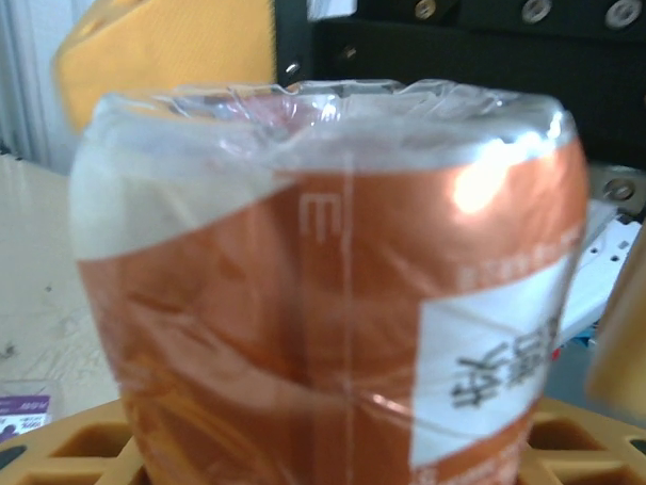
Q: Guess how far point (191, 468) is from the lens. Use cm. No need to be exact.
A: about 6 centimeters
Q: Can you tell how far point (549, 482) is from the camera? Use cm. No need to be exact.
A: about 5 centimeters
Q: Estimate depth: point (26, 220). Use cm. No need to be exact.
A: about 59 centimeters
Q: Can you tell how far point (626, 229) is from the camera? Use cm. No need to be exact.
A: about 38 centimeters
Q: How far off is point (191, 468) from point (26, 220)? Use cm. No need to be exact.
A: about 67 centimeters
